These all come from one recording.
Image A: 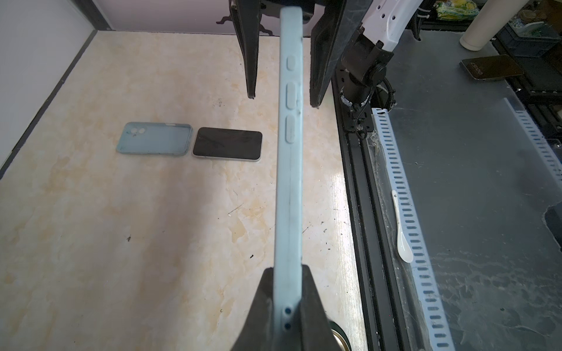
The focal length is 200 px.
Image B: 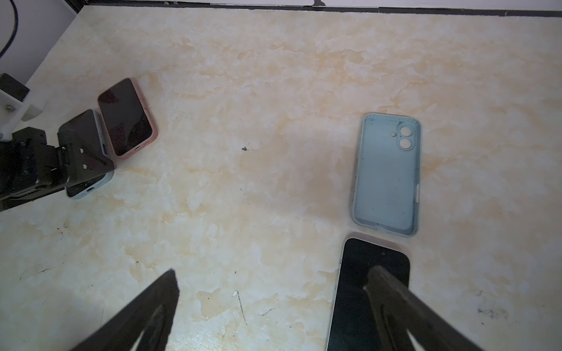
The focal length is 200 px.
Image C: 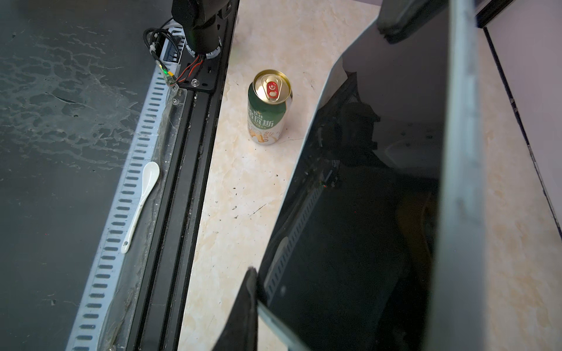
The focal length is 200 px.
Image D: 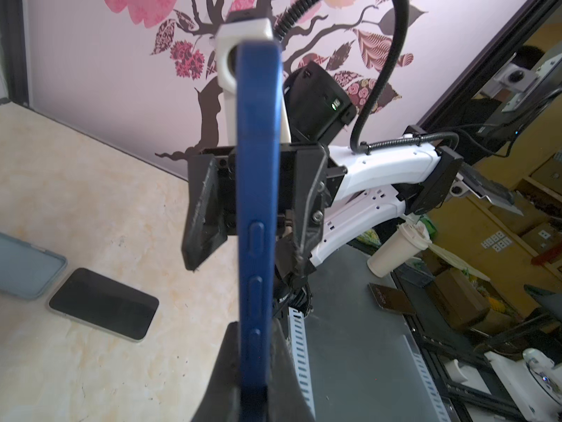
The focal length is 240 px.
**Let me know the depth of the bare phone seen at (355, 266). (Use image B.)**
Approximately 224 mm.

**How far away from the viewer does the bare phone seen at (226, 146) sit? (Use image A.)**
Approximately 434 mm.

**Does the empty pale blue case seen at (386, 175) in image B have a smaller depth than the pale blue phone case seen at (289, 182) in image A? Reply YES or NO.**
NO.

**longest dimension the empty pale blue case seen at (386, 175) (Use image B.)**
Approximately 153 mm.

